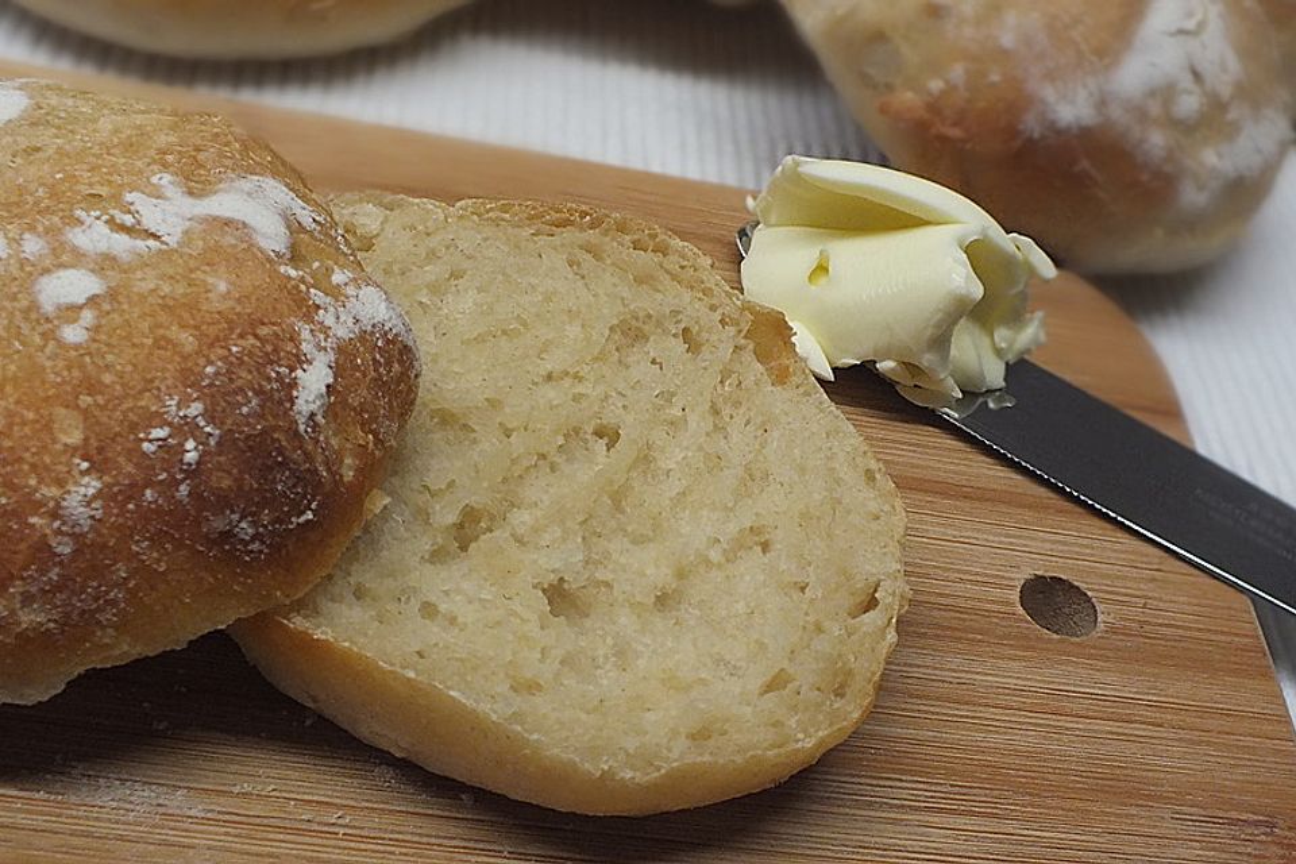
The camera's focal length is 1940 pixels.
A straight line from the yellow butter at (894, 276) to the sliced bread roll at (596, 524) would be 6 cm long.
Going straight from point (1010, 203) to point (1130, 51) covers 3 cm.
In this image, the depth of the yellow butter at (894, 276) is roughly 28 cm.
